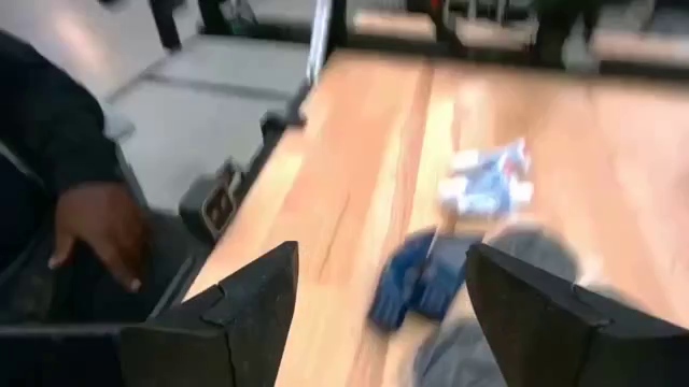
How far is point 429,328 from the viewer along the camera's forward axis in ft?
0.94

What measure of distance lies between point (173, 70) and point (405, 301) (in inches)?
92.52

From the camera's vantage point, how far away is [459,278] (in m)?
0.30

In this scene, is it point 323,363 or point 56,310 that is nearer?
point 323,363

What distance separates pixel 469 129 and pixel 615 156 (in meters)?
0.18

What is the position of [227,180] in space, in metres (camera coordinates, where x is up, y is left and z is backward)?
(0.016, 0.120, -0.353)

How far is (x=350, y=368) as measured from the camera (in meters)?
0.27

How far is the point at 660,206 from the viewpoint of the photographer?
0.37m

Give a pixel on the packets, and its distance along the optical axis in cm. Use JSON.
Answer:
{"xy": [424, 281], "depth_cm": 29.1}

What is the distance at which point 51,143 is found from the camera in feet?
1.26

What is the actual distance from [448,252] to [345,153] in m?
0.19

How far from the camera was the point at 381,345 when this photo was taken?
27.7 cm

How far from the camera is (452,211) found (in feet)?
1.22

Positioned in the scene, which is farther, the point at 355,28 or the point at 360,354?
the point at 355,28

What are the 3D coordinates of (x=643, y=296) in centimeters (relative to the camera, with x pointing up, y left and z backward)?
(-8.9, -26.4, -30.5)

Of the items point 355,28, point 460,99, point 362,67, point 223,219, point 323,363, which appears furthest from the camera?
point 355,28

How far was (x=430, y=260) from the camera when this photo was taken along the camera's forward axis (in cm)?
30.2

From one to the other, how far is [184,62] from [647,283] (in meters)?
2.43
